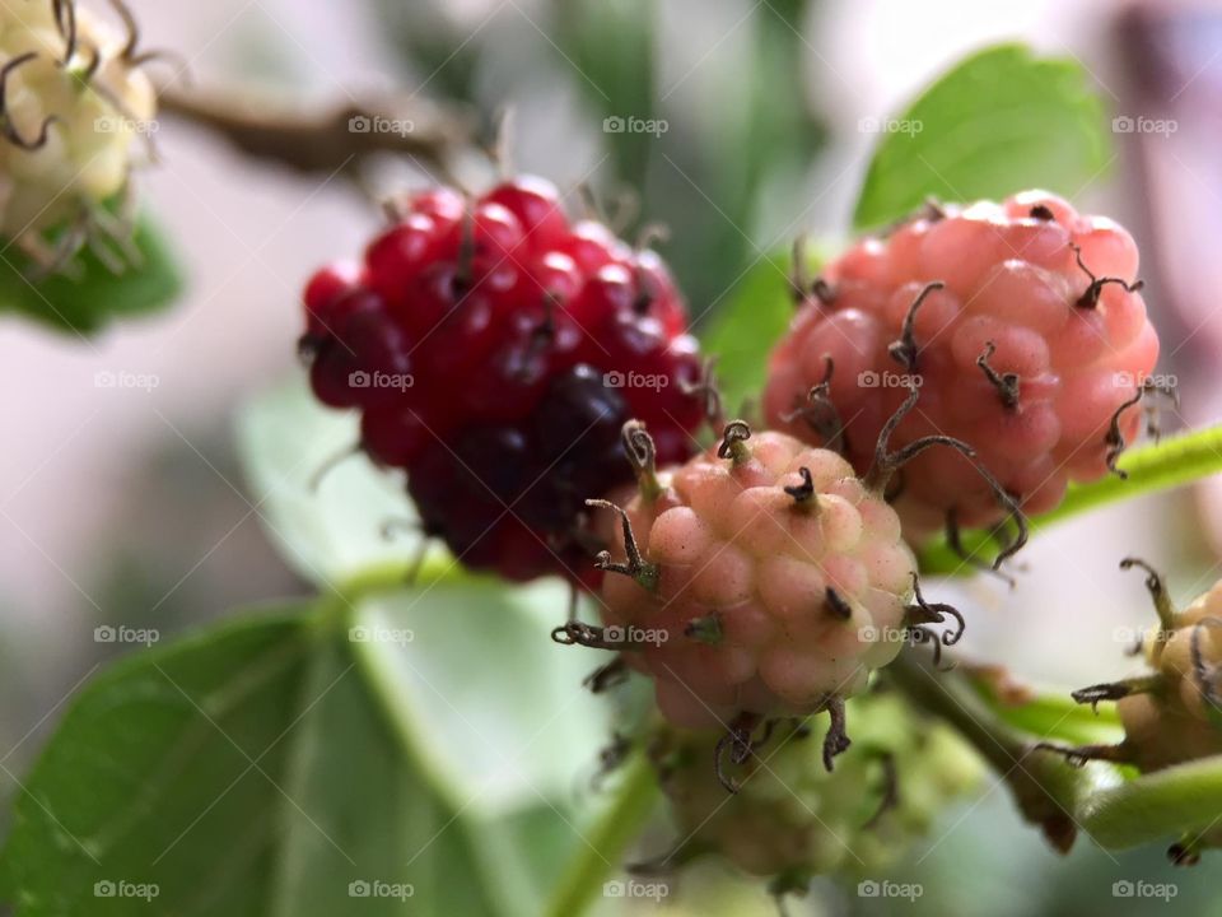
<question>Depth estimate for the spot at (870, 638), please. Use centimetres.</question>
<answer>Roughly 6.0cm from the viewpoint.</answer>
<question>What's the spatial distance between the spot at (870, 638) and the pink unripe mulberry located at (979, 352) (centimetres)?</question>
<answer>Around 1.2cm, point to point.</answer>
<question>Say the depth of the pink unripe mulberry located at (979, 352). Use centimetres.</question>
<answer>It's about 6.5cm away.</answer>
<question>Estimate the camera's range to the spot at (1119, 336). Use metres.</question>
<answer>I'd estimate 0.066m.</answer>
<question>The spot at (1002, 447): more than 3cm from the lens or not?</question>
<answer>Yes</answer>
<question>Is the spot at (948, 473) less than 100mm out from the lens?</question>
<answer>Yes</answer>
